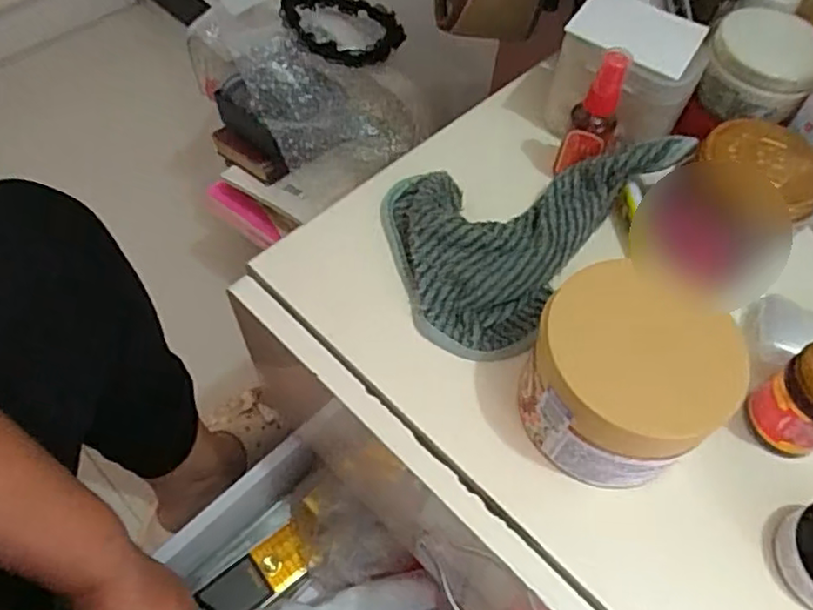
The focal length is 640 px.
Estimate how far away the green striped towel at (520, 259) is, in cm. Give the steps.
Edge pixels: (382, 199), (693, 151)
True span ~ 20.3 cm
Span in the image = sqrt((693 - 382)**2 + (199 - 151)**2) = 315 px
Distance = focal length * true span / span in the image = 640 * 20.3 / 315 = 41.2 cm
